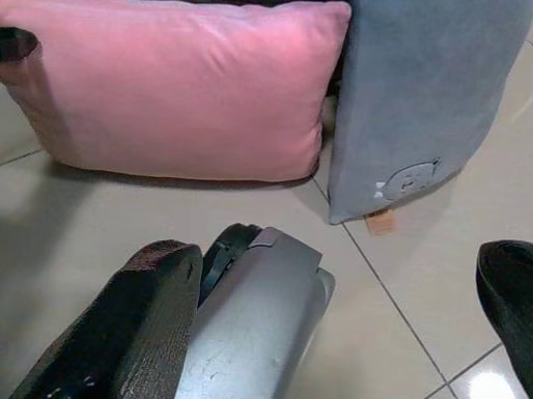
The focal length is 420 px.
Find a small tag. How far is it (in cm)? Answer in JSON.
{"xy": [382, 223], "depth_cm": 62.9}
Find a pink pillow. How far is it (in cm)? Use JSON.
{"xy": [146, 88], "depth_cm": 43.3}
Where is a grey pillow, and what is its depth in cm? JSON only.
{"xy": [437, 39], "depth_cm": 40.5}
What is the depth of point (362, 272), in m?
0.59
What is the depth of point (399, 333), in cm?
57.3
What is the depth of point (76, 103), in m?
0.44
